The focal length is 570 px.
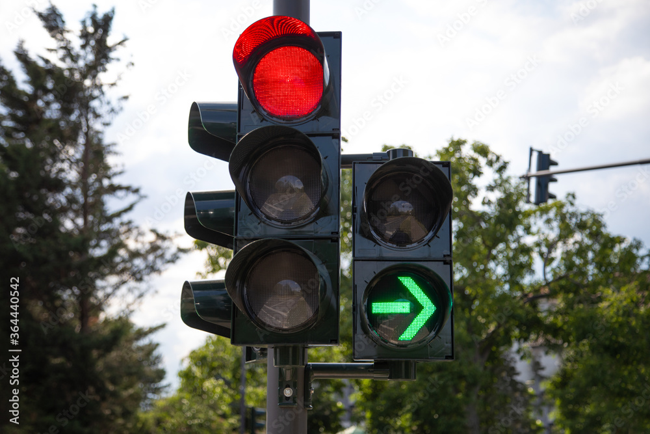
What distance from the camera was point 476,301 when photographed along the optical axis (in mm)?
17469

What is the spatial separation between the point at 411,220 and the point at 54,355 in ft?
78.8

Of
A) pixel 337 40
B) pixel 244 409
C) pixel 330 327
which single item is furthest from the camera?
pixel 244 409

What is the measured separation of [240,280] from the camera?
7.61 feet

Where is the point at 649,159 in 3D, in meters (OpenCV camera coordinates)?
(3.98, -0.70, 7.05)

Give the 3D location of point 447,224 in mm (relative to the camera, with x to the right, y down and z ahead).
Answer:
(523, 33, 2449)

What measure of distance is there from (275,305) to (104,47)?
86.5ft

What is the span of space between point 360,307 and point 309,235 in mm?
368

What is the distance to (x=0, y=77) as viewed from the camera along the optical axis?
84.2 ft

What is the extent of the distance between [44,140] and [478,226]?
60.2 feet

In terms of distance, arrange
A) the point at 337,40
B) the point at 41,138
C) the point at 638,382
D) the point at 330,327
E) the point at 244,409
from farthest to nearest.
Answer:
the point at 41,138 → the point at 244,409 → the point at 638,382 → the point at 337,40 → the point at 330,327

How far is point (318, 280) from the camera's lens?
229cm

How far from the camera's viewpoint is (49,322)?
76.9ft

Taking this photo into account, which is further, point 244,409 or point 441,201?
point 244,409

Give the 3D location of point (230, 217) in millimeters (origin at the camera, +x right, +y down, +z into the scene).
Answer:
(-457, 0, 2773)

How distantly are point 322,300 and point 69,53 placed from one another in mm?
26701

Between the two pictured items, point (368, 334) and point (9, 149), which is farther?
point (9, 149)

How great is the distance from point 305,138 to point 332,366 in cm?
112

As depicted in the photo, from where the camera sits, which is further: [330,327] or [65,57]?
[65,57]

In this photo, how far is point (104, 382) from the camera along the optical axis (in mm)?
23438

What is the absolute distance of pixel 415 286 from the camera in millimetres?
2428

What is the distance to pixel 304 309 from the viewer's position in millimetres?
2320

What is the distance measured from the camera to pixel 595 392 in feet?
52.7
